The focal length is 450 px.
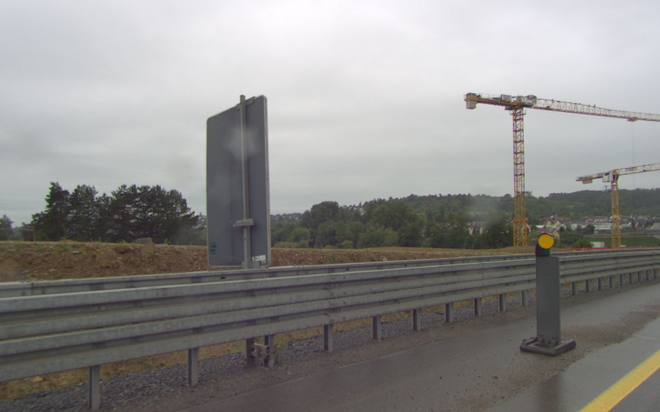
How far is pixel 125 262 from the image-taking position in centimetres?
1157

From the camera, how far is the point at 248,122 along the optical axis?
565 cm

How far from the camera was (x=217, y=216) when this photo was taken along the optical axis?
5.96 m

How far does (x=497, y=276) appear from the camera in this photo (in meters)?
8.86

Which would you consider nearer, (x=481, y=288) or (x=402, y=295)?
(x=402, y=295)

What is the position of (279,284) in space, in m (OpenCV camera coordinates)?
(-0.59, 0.88, 5.15)

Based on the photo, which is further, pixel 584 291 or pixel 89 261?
pixel 584 291

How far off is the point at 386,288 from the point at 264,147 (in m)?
2.65

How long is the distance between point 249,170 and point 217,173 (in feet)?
2.24

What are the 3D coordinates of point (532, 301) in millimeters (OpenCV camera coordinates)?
(4389, 2024, 10287)

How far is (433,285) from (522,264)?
3.47m

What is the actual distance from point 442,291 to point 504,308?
2556 mm

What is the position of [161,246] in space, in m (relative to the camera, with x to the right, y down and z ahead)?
(-5.04, 1.15, 12.96)

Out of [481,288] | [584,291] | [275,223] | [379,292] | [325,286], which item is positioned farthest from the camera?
[584,291]

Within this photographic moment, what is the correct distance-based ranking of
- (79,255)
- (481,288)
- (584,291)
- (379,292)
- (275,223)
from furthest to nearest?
(584,291) → (79,255) → (481,288) → (379,292) → (275,223)

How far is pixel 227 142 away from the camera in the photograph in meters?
5.94

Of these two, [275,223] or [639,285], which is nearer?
[275,223]

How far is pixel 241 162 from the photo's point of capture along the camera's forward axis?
5.70m

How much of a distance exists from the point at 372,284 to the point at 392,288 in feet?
1.55

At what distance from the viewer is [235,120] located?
5.84 metres

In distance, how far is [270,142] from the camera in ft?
17.8

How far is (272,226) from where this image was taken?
209 inches

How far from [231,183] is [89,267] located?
276 inches
